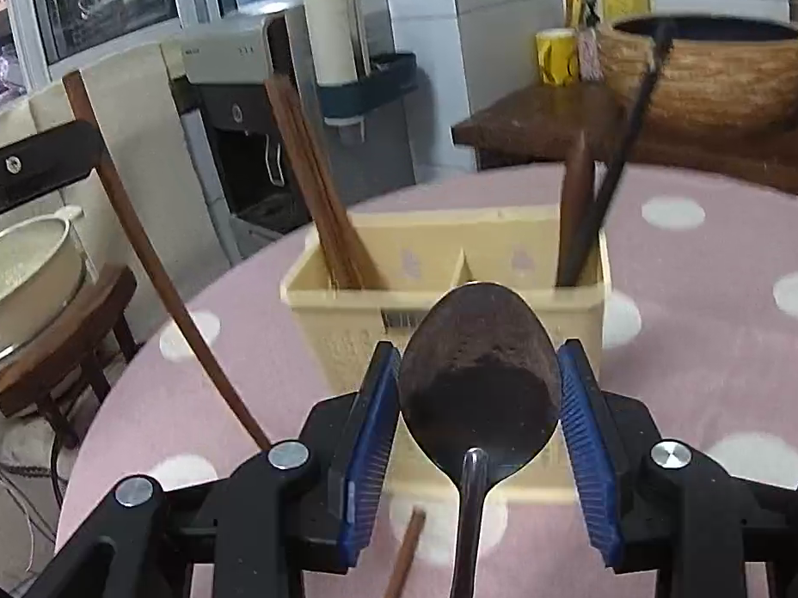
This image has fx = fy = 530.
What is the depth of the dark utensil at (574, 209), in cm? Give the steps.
Actual span ≈ 5.9 cm
Edge pixels: (568, 261), (584, 132)
Span in the image = √((584 - 568)² + (261 - 132)²) = 130 px
Depth = focal length · actual span / span in the image = 530 · 5.9 / 130 = 24.1 cm
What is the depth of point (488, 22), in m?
0.94
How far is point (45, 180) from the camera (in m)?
0.13
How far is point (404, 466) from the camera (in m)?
0.28
